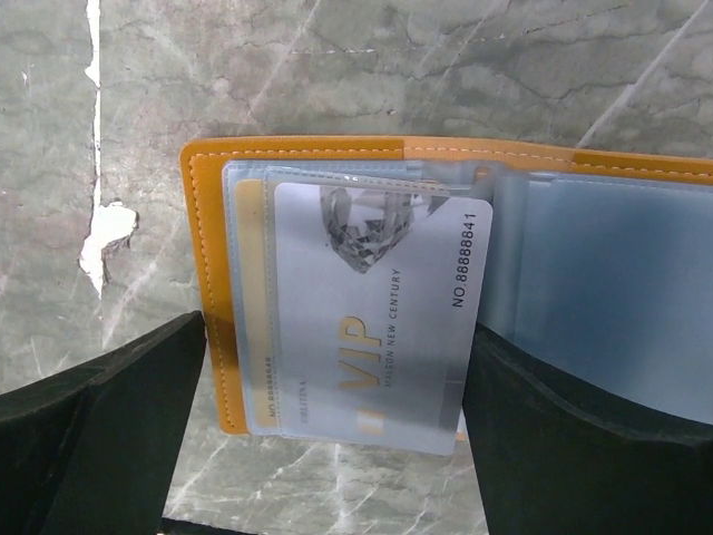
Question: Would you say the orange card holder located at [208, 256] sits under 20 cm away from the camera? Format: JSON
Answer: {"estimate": true}

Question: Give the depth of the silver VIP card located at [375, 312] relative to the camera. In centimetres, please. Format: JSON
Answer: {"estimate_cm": 12.9}

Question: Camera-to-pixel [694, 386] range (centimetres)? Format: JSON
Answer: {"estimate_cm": 13.3}

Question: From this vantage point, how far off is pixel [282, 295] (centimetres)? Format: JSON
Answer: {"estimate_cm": 13.2}

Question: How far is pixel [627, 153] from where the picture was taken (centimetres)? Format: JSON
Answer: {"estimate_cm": 13.0}

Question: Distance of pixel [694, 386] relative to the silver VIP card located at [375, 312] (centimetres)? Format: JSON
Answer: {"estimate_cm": 8.9}

